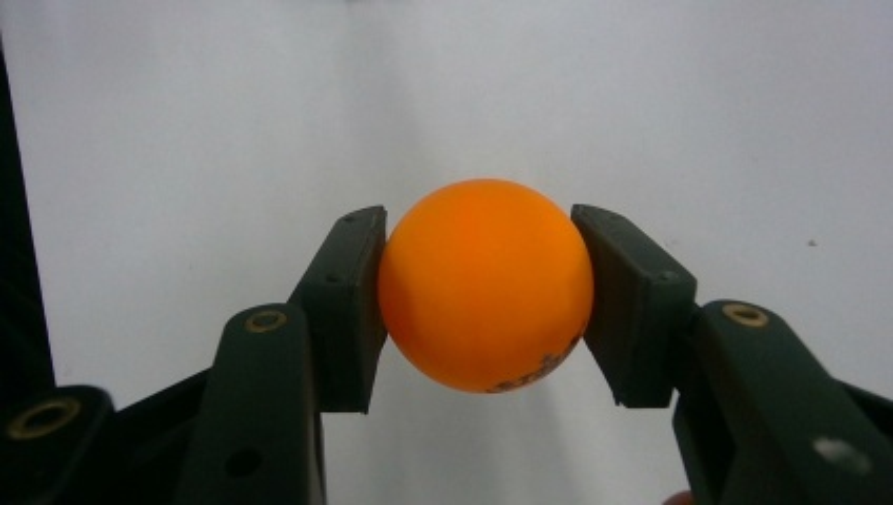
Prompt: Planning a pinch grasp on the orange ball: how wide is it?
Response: 4 centimeters.

